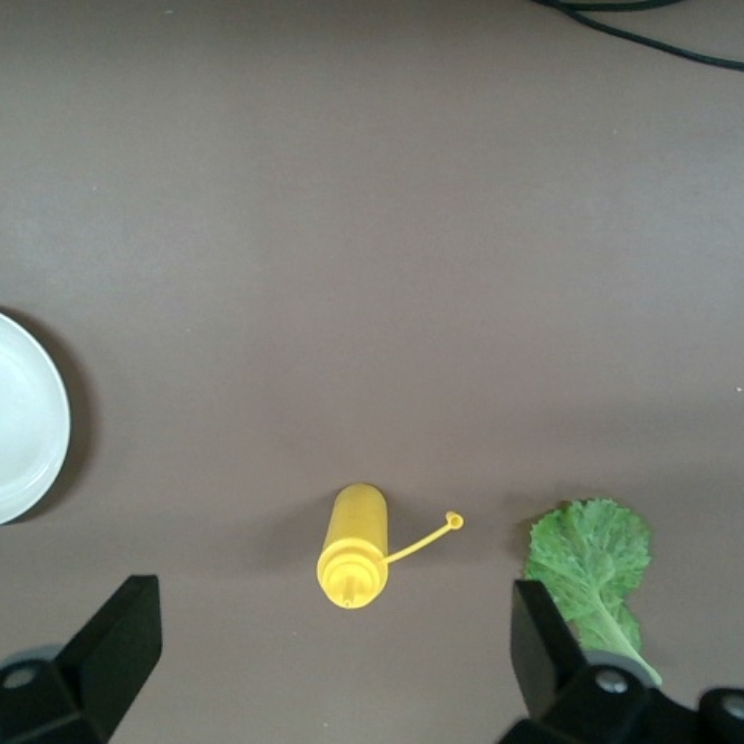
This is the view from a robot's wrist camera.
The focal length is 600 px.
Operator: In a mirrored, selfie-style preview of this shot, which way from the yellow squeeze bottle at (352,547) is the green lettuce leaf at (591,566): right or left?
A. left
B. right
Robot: A. left
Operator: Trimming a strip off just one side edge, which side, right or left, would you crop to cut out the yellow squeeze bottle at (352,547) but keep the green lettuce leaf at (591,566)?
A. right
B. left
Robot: B. left
